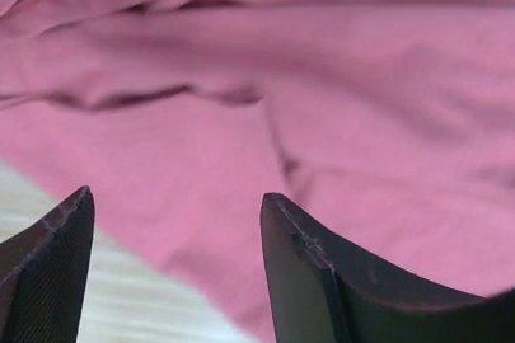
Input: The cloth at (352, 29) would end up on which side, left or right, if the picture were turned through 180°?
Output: left
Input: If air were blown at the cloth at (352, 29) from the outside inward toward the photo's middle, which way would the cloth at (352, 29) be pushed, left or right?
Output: left
